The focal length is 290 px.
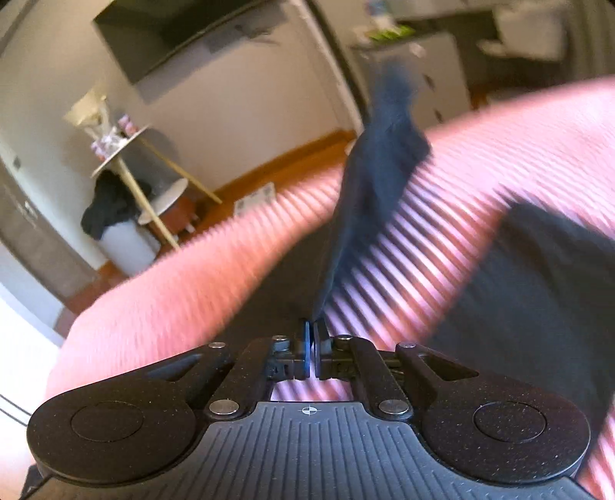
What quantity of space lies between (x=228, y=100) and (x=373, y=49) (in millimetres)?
839

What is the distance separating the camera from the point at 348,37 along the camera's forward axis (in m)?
1.038

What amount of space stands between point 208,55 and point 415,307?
1588 mm

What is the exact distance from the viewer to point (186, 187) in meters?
1.485

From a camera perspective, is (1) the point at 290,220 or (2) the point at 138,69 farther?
(2) the point at 138,69

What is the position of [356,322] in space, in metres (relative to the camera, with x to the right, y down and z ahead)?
(0.034, 0.047, 0.208)

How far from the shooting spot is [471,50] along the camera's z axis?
0.907 metres

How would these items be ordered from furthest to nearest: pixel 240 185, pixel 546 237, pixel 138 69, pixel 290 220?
pixel 240 185, pixel 138 69, pixel 290 220, pixel 546 237

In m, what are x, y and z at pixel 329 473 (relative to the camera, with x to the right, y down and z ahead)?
(0.003, 0.037, 0.040)

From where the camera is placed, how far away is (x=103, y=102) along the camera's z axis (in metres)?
1.045

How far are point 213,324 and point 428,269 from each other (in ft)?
0.676

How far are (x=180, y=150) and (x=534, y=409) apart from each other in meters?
1.810

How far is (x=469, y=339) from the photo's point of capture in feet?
0.530

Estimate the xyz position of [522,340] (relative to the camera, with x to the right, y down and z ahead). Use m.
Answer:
(0.135, 0.052, 0.141)

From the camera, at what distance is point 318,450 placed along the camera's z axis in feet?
0.150

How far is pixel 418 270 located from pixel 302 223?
145 millimetres

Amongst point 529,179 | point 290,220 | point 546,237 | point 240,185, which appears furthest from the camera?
point 240,185

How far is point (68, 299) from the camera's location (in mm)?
2250

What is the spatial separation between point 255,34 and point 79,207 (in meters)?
1.777

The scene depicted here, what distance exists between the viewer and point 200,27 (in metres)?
0.992

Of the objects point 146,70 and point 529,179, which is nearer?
point 529,179

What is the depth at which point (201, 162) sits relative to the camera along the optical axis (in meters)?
1.574

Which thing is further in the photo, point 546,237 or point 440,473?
point 546,237
